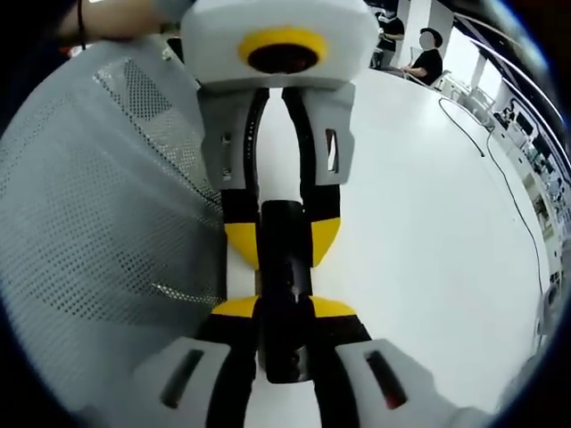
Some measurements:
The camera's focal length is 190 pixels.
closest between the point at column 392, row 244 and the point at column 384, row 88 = The point at column 392, row 244.
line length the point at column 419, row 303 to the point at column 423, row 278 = 26 mm.
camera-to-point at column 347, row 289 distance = 142 mm.
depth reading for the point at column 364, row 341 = 58 mm.
